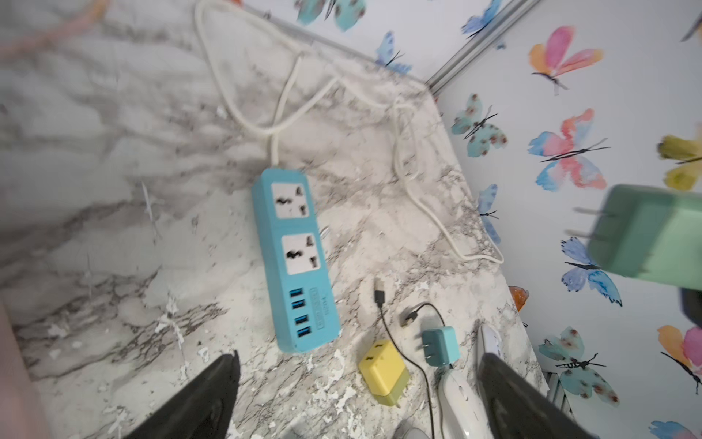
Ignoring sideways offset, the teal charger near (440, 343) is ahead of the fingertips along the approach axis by sixteen centimetres.
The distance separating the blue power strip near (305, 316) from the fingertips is thirteen centimetres.
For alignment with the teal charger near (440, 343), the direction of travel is right.
